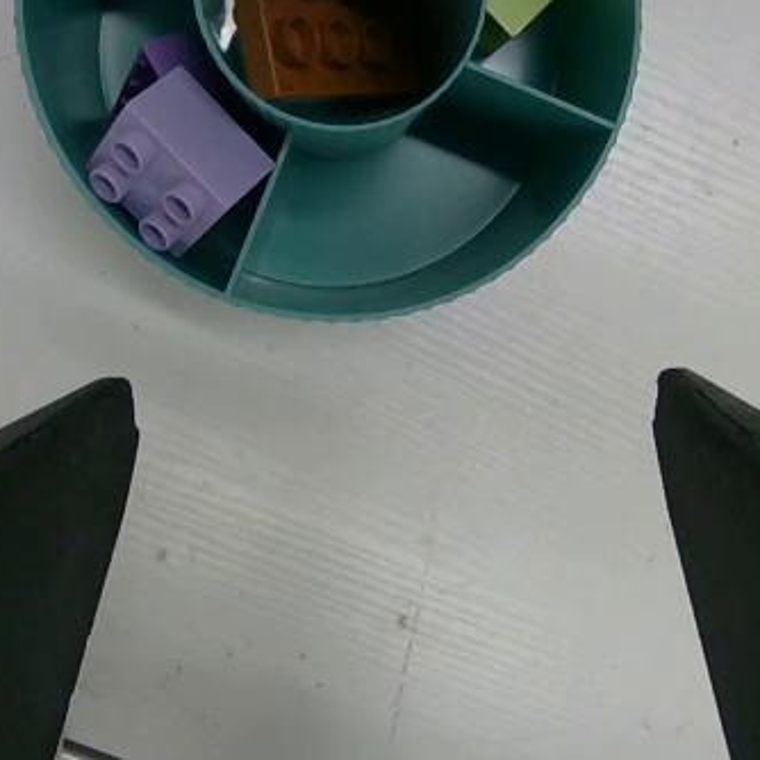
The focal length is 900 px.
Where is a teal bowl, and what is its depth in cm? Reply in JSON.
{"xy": [392, 208], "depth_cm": 28.7}
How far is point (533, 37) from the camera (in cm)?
28.6
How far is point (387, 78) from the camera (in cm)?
26.8
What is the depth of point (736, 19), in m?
0.322
